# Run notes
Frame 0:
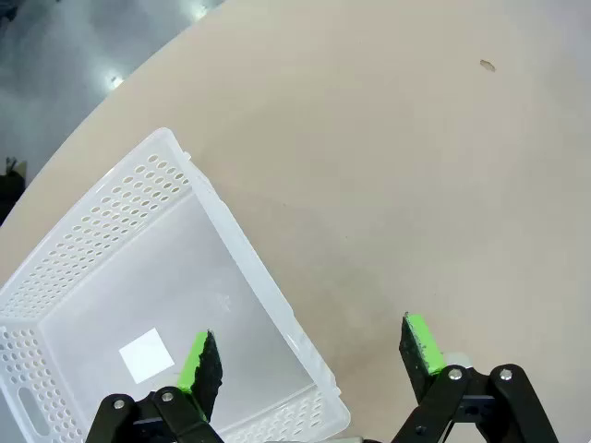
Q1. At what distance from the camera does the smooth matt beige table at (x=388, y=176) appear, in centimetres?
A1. 24.1 cm

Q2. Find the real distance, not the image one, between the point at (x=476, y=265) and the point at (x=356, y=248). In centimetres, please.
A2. 9.2 cm

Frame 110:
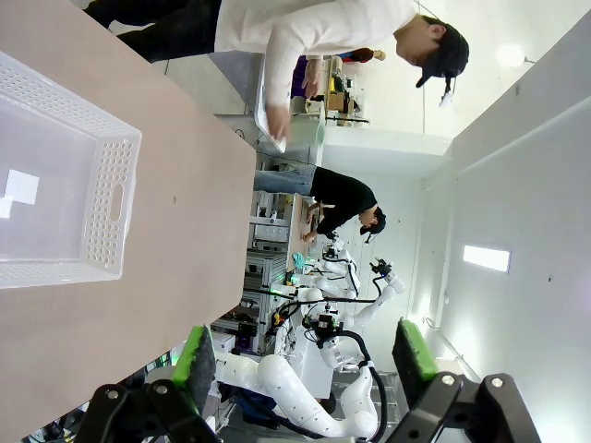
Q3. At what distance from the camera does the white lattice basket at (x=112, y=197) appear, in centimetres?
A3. 43.3 cm

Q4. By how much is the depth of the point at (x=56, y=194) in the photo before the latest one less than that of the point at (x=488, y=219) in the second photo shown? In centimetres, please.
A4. 225.5 cm

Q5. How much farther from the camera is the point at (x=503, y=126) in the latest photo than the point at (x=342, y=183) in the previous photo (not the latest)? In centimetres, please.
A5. 199.0 cm

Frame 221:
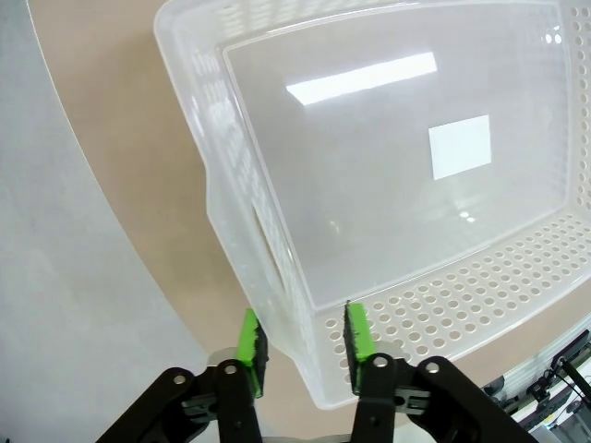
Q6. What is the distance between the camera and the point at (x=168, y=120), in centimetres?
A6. 16.3 cm

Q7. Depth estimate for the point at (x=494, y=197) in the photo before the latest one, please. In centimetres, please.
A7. 244.7 cm

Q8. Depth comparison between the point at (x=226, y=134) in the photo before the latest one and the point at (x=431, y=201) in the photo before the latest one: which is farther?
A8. the point at (x=431, y=201) in the photo before the latest one

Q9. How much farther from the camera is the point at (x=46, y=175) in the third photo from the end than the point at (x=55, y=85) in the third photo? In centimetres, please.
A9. 15.3 cm

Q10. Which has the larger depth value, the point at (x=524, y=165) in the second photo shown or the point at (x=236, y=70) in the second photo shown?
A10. the point at (x=236, y=70) in the second photo shown

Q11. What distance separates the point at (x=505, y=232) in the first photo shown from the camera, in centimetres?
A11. 22.2 cm

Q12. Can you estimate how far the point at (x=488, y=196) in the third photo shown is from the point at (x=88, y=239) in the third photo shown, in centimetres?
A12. 119.2 cm

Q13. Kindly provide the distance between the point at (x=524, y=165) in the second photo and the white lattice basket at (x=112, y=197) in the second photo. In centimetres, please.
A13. 249.5 cm

